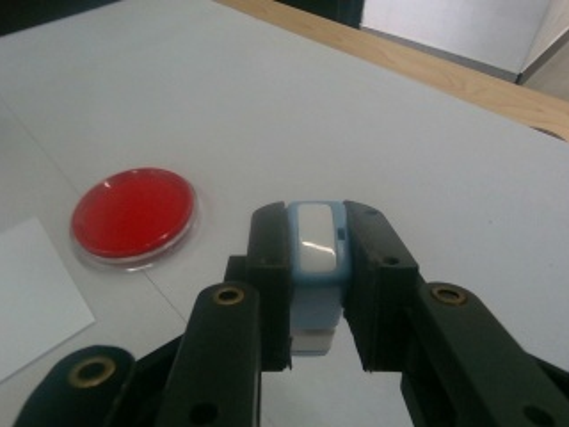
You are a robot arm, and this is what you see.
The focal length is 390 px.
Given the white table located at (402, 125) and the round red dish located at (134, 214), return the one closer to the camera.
the round red dish
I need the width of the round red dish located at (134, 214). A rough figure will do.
8 cm
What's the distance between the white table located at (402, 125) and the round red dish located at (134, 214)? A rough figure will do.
22 cm
